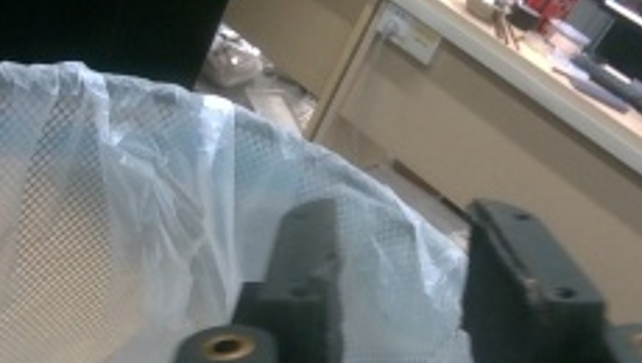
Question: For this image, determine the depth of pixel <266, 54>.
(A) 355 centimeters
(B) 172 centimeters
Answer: B

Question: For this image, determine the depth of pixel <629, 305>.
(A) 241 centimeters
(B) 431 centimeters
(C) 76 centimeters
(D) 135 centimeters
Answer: D

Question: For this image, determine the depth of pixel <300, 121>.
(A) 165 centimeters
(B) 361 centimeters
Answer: A

